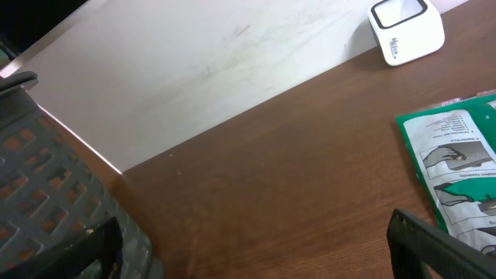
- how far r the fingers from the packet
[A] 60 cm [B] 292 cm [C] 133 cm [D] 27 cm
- D
